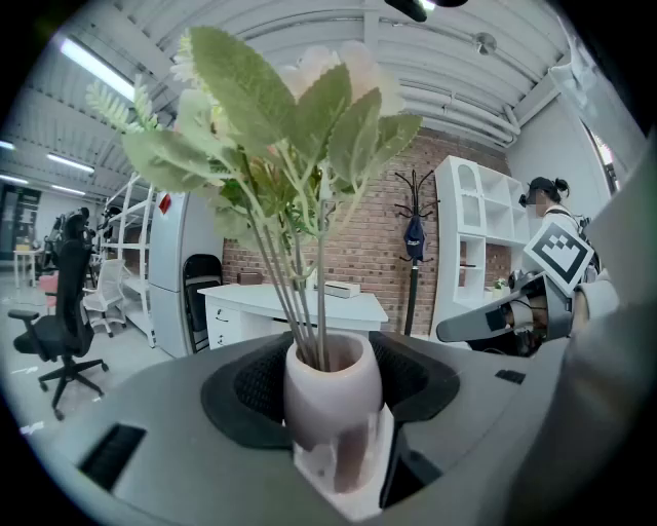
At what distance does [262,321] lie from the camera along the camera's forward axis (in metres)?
1.163

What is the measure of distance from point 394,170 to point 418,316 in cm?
144.6

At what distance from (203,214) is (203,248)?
308 mm

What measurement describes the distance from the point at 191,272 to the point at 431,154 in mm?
2579

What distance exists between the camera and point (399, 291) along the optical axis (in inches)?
52.46

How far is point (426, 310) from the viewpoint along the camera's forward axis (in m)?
1.299

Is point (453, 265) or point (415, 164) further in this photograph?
point (415, 164)

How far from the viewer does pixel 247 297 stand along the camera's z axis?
94.9 centimetres

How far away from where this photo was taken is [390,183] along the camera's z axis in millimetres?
1346

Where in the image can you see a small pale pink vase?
(332, 392)

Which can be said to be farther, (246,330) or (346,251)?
(346,251)

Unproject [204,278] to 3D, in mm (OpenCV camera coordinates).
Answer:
(-1139, 166, 1188)

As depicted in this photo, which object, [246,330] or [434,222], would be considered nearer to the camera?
[246,330]

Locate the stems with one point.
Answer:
(303,288)

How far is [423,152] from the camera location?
51.49 inches

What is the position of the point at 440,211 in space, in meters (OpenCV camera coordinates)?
(1.016, -0.455, 1.208)

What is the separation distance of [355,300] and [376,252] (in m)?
0.514

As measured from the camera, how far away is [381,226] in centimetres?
135.5

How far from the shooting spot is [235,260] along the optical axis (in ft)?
4.958
